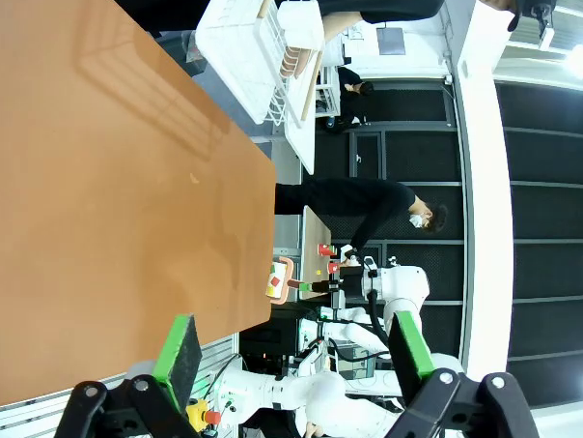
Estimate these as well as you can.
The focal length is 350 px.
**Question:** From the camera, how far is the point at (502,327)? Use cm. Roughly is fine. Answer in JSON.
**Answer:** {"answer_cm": 323}

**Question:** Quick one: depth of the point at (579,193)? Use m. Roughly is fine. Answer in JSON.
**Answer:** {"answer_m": 3.22}

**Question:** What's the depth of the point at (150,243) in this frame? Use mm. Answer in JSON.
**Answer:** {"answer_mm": 586}

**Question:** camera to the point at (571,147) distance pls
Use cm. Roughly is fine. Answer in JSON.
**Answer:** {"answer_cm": 332}

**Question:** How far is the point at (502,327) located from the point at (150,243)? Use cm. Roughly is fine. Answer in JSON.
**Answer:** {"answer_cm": 385}

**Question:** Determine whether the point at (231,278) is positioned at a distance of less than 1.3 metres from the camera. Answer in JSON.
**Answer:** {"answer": true}

